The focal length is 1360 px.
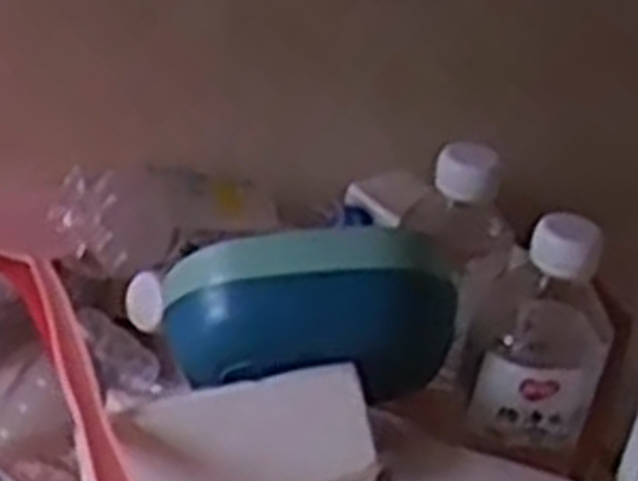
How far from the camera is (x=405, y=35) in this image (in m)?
1.06

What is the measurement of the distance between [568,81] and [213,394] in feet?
2.24

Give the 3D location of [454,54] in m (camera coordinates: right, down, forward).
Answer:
(0.102, -0.141, 1.060)

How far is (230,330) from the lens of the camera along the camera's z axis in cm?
62.3

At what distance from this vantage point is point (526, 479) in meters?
0.64

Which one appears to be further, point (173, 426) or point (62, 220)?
point (62, 220)

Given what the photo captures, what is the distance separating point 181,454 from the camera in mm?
599

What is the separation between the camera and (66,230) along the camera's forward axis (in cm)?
71.8

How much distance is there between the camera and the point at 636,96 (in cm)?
118.8

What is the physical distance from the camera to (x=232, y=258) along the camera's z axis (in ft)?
2.06

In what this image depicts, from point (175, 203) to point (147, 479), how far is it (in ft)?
0.67

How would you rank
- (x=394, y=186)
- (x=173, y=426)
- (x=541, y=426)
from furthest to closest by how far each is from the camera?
(x=394, y=186) → (x=541, y=426) → (x=173, y=426)

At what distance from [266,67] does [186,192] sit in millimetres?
460

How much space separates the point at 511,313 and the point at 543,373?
0.111 feet

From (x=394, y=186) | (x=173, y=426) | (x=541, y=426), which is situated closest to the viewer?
(x=173, y=426)

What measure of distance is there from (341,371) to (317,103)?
24.11 inches

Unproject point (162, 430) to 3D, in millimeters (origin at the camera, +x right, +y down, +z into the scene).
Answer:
(-70, 86, 605)

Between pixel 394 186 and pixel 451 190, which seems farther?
pixel 394 186

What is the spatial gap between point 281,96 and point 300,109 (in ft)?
0.07

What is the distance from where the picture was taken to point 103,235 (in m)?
0.71

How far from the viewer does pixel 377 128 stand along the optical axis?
47.37 inches

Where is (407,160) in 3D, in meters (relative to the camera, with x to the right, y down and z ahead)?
(0.078, -0.071, 1.241)

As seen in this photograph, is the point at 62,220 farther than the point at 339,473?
Yes
